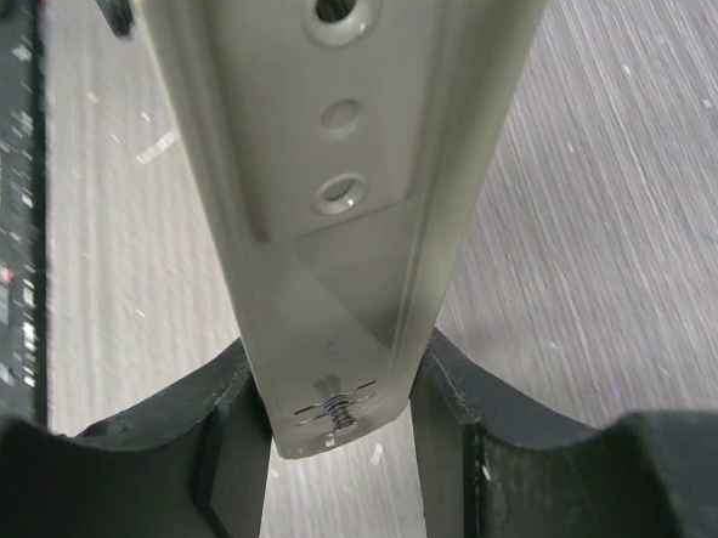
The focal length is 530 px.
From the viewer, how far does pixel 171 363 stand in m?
0.280

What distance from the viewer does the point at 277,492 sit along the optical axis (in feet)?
0.833

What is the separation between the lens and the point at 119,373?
284 millimetres

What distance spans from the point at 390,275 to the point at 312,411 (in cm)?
5.3

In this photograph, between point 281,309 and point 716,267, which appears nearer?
point 281,309

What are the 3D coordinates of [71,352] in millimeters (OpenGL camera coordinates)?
(-163, -47, -293)

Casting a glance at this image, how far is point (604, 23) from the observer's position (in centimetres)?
28.5

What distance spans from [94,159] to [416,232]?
12.09 inches

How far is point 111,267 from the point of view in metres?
0.302

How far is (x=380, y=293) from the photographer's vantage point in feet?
0.292

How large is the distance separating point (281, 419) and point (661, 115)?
25.2 cm

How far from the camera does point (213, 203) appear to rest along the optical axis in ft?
0.197

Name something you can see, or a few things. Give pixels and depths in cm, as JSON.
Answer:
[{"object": "small spring", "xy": [331, 408], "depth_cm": 12.6}]

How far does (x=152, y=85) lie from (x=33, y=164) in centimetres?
9.3

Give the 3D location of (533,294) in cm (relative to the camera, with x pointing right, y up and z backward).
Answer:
(8.5, -1.2, -25.6)

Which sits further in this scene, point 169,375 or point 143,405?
point 169,375

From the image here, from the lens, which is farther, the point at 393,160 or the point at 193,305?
the point at 193,305

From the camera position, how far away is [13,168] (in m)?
0.332
